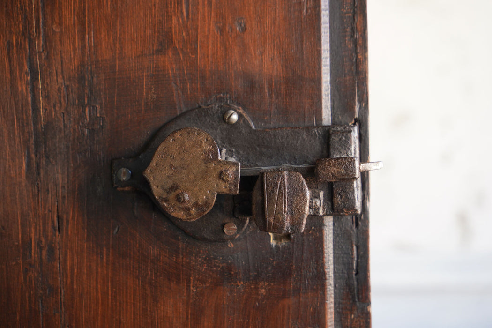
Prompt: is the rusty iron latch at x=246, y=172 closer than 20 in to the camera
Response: yes

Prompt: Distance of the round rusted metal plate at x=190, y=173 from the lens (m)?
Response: The camera is 0.329 m from the round rusted metal plate at x=190, y=173.

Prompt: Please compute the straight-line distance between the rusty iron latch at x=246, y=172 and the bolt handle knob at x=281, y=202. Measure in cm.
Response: That's roughly 3.5 cm.

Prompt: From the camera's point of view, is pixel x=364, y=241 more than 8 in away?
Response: yes

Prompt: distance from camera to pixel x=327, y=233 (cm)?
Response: 35.0 cm from the camera.

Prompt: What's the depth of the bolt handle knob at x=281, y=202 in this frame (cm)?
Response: About 31.4 cm.

